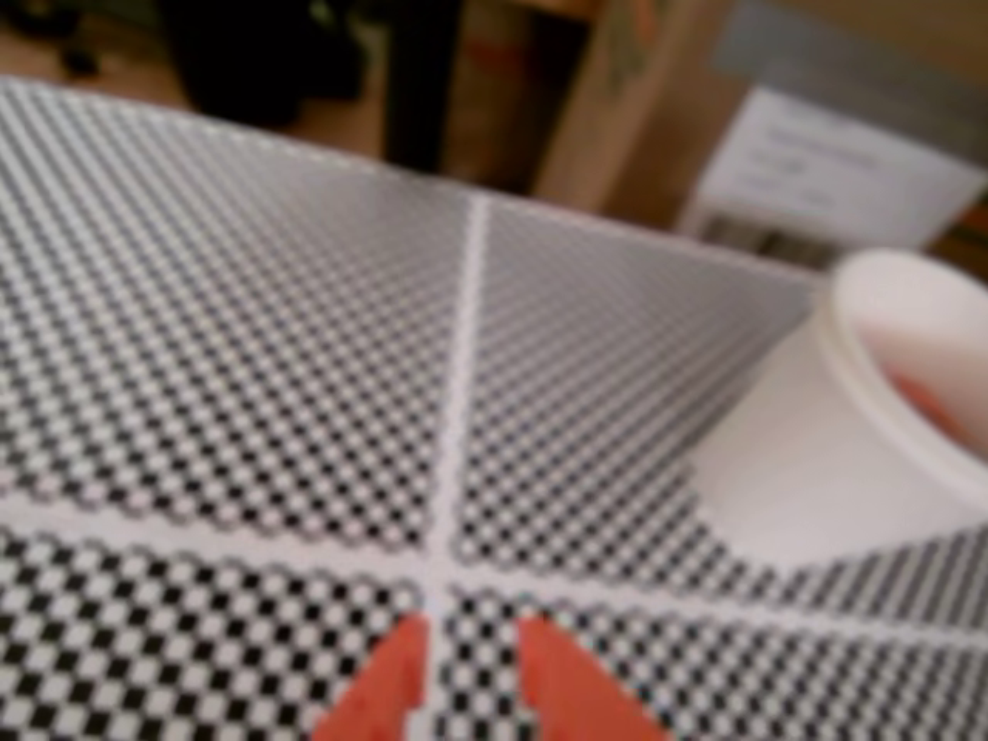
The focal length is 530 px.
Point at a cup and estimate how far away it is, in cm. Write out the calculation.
Location: (831, 463)
Endpoints: (839, 264), (839, 558)
Apparent span = 558 − 264 = 294 px
True span ≈ 9.3 cm
Depth = focal length × true span ÷ apparent span = 530 × 9.3 ÷ 294 = 16.8 cm
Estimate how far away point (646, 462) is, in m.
0.22
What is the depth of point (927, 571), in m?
0.23
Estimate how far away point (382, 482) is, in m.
0.18
